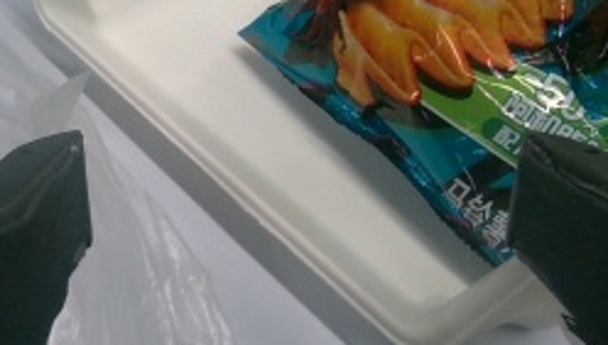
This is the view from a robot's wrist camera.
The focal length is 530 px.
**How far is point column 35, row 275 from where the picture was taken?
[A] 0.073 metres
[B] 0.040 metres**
A

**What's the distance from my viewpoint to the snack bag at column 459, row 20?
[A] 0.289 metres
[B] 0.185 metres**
B

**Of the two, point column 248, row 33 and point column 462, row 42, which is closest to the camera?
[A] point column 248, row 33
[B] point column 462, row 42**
B

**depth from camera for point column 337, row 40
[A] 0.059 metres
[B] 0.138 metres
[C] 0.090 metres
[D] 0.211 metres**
D

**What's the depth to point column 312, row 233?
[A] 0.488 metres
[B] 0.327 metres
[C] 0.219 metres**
C

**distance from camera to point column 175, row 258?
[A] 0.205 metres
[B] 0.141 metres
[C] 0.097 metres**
A

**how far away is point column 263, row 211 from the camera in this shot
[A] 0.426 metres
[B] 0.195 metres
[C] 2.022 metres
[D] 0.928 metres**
B

